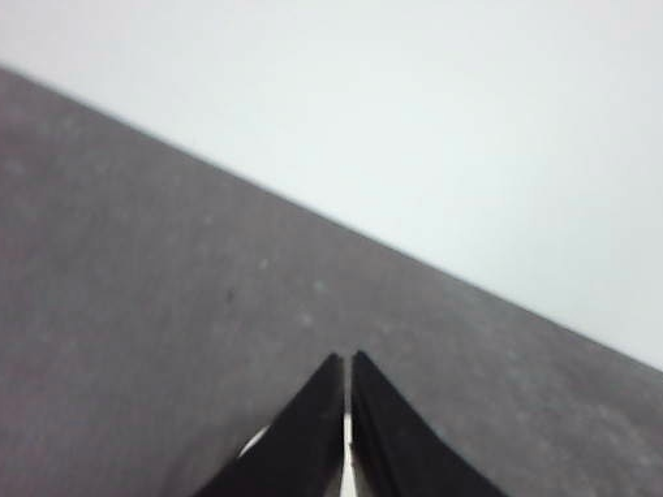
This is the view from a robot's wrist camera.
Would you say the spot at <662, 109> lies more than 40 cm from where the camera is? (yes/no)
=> yes
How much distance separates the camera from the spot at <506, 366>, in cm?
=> 68.1
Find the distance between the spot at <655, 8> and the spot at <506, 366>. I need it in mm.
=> 472
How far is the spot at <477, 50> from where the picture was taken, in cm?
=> 71.3
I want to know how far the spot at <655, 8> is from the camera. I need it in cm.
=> 70.6
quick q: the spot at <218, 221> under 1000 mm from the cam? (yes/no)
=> yes
